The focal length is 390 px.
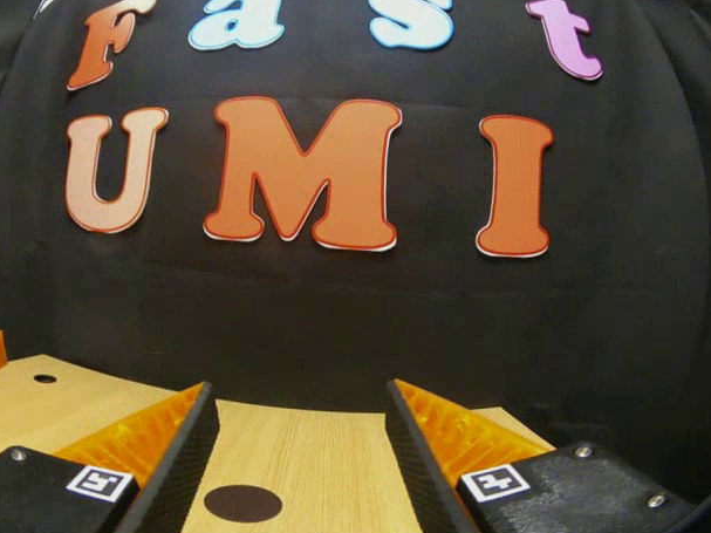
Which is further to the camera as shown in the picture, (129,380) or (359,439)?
(129,380)

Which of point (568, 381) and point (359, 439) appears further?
point (568, 381)

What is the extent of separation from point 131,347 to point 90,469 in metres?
0.701

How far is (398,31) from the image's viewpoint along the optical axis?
587 mm

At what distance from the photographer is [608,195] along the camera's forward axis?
59.2 centimetres

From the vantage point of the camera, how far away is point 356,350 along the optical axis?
0.638m

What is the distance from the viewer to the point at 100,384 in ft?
1.903

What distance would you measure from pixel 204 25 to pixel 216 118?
11.23 inches

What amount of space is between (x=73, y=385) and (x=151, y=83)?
719 millimetres

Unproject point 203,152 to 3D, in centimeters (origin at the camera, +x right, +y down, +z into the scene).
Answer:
(-27.0, -22.9, 59.9)

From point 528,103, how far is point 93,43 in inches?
39.96

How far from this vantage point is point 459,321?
62.5 cm

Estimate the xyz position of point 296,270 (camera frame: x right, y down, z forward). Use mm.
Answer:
(-97, 7, 620)

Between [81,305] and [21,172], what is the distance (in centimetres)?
41.1

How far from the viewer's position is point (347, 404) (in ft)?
2.156

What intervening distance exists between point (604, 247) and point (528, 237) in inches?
7.07

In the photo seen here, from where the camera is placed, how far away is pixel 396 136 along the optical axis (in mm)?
588

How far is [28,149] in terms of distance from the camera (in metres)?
0.600

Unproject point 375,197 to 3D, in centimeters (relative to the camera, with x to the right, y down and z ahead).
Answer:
(3.4, -12.6, 59.6)

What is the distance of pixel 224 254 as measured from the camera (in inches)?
24.38
